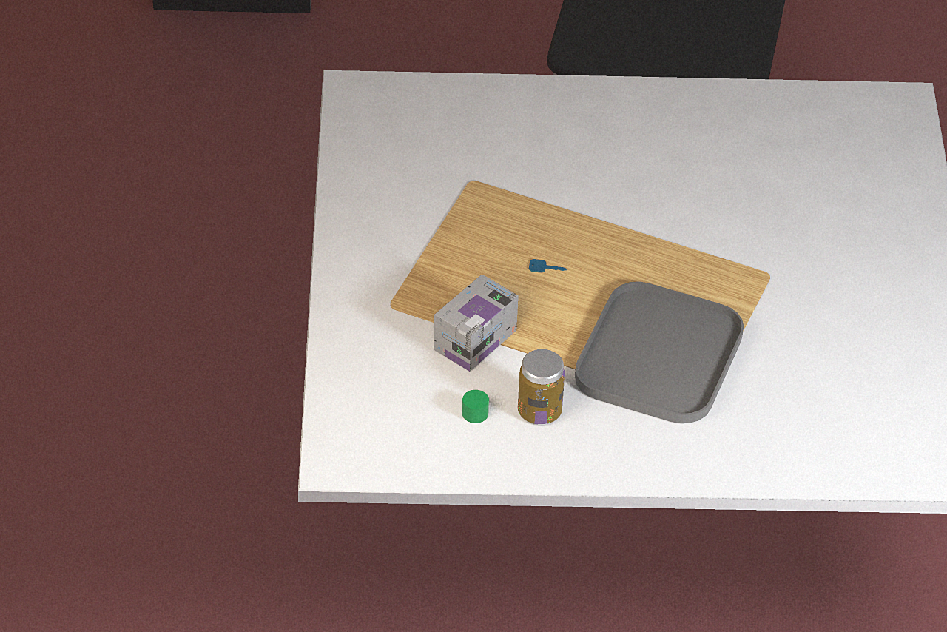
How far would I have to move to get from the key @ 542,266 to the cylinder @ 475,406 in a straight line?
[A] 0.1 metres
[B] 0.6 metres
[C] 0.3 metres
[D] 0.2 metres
C
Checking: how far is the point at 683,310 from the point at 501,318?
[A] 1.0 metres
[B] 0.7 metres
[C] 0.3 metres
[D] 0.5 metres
C
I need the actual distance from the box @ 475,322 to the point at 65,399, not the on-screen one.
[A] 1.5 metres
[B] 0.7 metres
A
